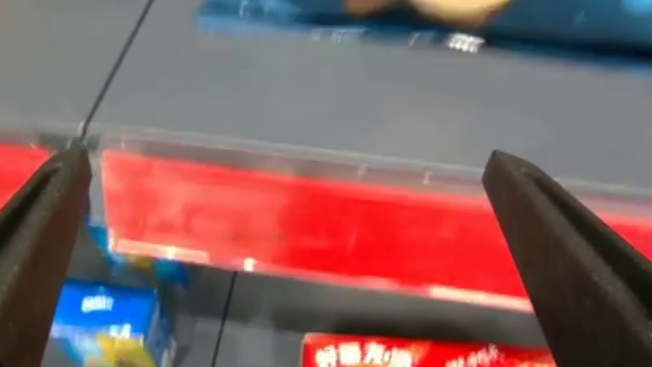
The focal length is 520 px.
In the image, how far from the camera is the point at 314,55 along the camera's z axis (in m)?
0.215

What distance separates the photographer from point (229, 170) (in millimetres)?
183

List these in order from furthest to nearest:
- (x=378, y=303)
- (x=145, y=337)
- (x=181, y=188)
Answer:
(x=378, y=303) > (x=145, y=337) > (x=181, y=188)

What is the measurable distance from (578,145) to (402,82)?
0.066 meters

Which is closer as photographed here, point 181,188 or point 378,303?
point 181,188

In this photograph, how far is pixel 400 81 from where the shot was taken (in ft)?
0.685

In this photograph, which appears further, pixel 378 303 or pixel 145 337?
pixel 378 303

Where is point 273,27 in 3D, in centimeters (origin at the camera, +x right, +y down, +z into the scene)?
(-2.3, -6.8, 22.1)

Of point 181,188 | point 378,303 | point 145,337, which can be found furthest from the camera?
point 378,303

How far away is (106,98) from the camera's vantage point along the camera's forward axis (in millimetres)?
197

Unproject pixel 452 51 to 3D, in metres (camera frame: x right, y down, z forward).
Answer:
(0.051, -0.055, 0.221)

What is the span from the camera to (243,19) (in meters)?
0.221

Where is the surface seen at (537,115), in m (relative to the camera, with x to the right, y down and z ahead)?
(0.077, -0.025, 0.203)

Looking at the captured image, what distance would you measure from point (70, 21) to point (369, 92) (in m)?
0.142

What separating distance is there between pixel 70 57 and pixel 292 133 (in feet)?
0.350

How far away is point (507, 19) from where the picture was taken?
20.5 cm

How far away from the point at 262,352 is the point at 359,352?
12.7 centimetres

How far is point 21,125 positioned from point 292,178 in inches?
4.30

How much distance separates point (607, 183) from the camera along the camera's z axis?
0.611ft

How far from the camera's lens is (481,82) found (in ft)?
0.691

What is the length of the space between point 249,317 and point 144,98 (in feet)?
1.286

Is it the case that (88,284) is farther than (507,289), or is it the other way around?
(88,284)

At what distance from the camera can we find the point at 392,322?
21.46 inches
